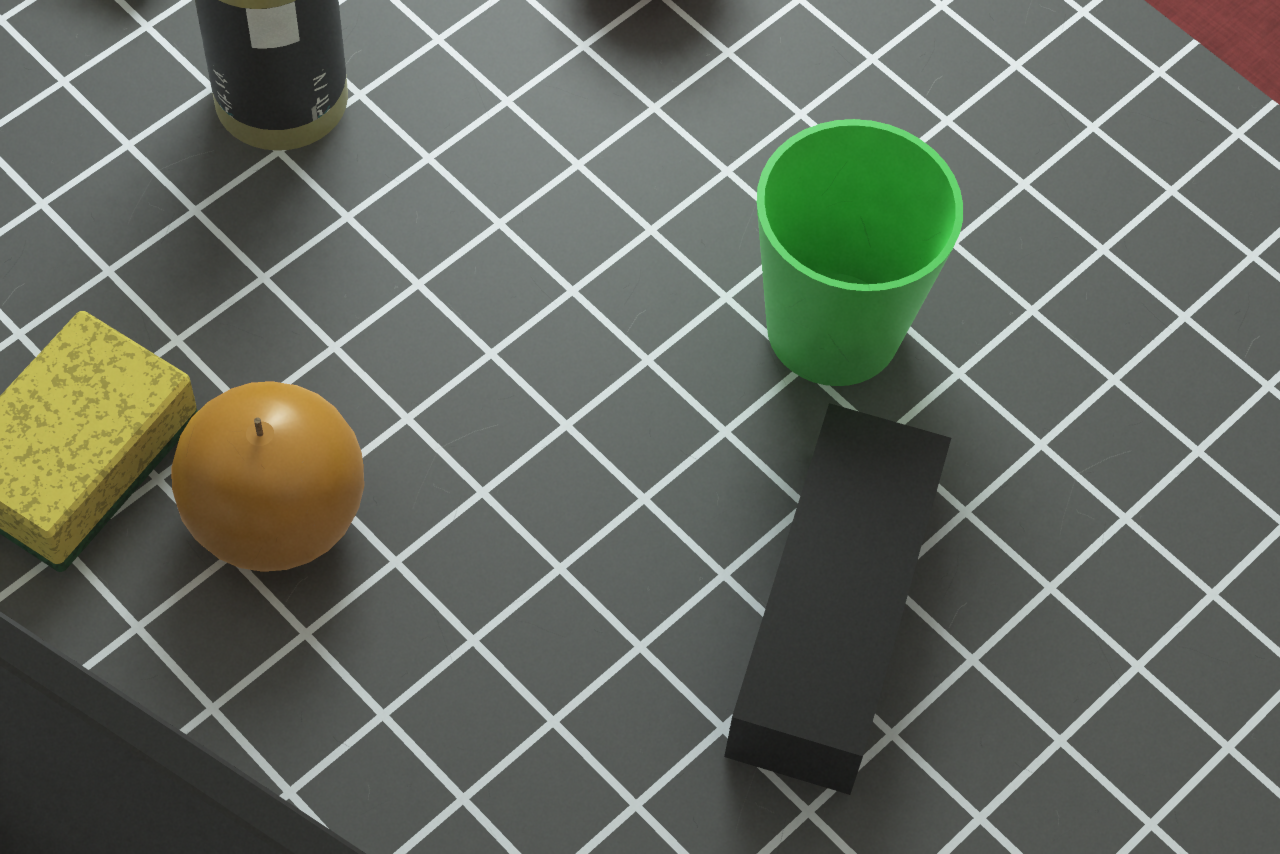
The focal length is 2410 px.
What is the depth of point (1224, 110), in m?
1.083
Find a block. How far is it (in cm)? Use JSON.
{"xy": [837, 600], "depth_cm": 91.2}
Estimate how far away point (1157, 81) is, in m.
1.089
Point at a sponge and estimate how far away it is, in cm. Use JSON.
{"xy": [83, 436], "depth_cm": 94.1}
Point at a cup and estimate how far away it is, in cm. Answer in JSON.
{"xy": [851, 233], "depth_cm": 100.6}
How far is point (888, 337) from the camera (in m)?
0.968
